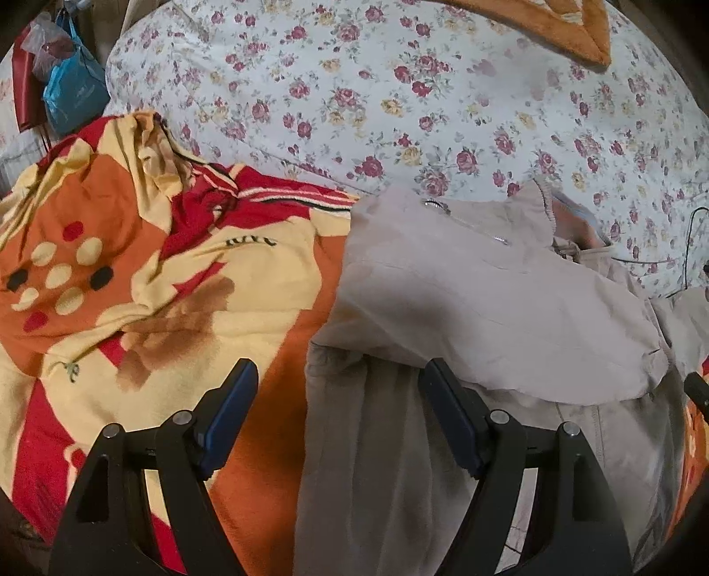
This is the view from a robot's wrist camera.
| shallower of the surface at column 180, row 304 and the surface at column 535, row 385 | surface at column 535, row 385 |
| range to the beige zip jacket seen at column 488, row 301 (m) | 0.195 |
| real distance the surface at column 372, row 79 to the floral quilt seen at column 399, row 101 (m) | 0.046 |
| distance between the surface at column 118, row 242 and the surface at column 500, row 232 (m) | 0.433 |
